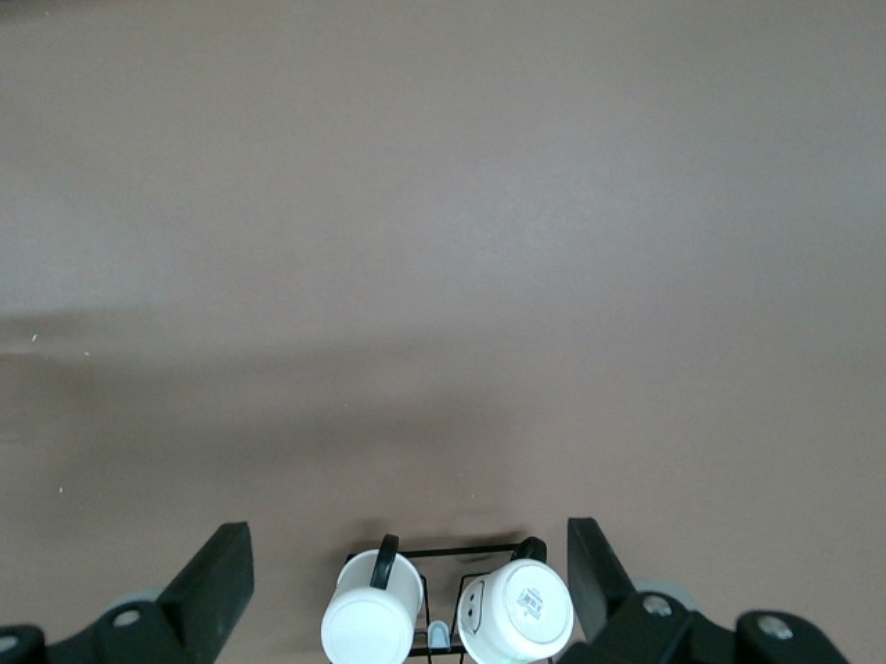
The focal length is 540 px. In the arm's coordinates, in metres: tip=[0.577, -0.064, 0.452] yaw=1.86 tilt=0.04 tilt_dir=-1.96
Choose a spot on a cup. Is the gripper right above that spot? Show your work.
Cup: pixel (367, 628)
Where the gripper would land: (445, 350)
Gap right in the image: about -0.071 m
Gap up in the image: about -0.243 m
Image right, in the arm's axes = (cos(yaw), sin(yaw)) = (cos(1.86), sin(1.86)) = (-0.285, 0.958)
Image up, in the arm's axes = (-sin(yaw), cos(yaw)) = (-0.958, -0.285)
Move = gap right * image right + gap up * image up = -0.071 * (-0.285, 0.958) + (-0.243) * (-0.958, -0.285) = (0.253, 0.001) m
Target = tip + move = (0.577, -0.064) + (0.253, 0.001) = (0.830, -0.063) m
Distance to move = sqrt(0.253^2 + 0.001^2) = 0.253 m
Lined up (within 0.02 m)? 0.253 >= 0.02, so no
